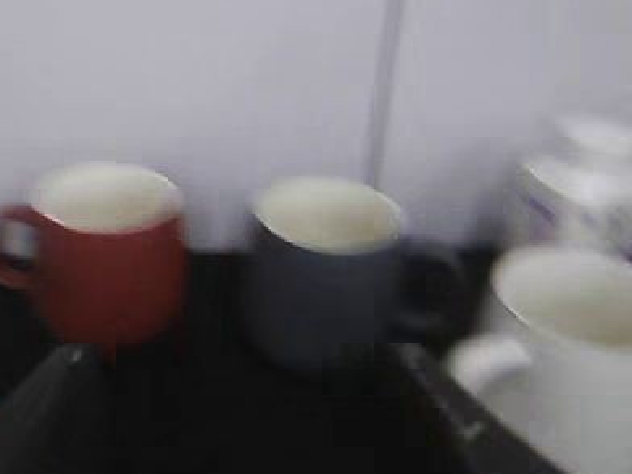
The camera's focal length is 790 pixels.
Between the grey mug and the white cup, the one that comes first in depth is the white cup.
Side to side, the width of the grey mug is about 10.7 cm.
